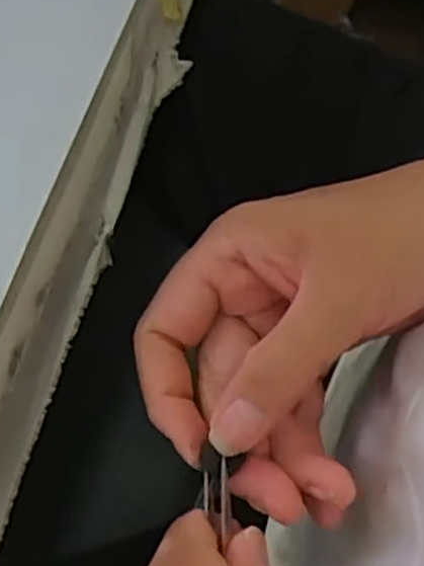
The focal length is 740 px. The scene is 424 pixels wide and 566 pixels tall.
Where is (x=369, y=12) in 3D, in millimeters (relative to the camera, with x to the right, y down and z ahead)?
(225, -386, 1061)

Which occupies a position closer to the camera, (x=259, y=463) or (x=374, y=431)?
(x=259, y=463)

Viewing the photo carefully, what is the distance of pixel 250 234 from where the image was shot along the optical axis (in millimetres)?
272

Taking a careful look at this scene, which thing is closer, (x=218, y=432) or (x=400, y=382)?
(x=218, y=432)

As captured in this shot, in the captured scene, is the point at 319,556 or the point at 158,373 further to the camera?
the point at 319,556

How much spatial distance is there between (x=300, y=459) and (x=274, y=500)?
1.7cm

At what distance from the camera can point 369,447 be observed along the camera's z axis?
28.9cm

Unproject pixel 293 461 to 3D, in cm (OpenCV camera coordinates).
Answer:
(2.8, 6.1, 25.9)

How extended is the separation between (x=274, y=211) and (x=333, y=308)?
4.7cm

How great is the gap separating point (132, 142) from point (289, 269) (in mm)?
111

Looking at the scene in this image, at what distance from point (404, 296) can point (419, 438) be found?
0.158 feet

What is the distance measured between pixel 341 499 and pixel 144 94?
0.645ft

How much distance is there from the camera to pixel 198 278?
0.891 ft

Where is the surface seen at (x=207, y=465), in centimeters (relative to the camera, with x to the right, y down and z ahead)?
(-0.2, 6.2, 25.4)

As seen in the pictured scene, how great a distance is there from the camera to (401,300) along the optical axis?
25.3 cm

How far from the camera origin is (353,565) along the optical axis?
269 millimetres

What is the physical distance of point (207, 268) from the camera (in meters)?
0.27

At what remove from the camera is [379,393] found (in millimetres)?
300

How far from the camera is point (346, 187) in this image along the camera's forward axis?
11.11 inches

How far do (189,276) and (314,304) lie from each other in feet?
0.15

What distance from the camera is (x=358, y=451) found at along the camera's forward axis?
296mm
